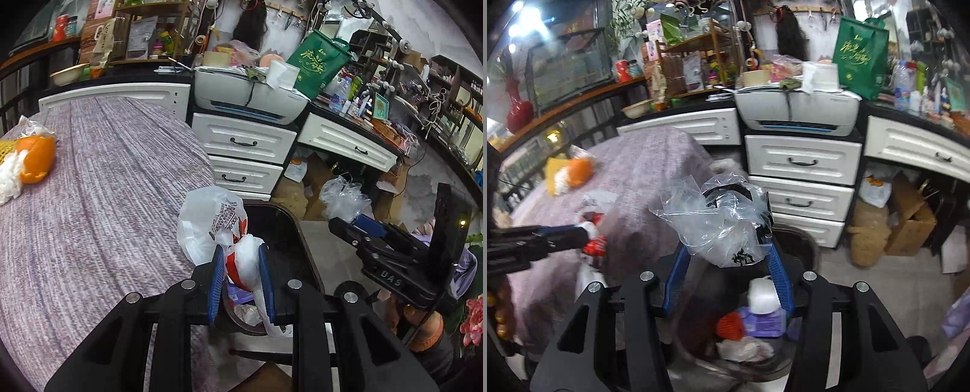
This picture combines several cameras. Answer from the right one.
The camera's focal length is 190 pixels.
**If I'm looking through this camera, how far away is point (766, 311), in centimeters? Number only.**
43.3

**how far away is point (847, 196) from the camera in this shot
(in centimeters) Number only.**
61.8

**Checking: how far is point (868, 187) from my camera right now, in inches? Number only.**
28.1

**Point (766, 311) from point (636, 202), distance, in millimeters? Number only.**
438

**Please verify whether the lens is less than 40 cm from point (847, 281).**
nope

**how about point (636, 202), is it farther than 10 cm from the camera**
yep

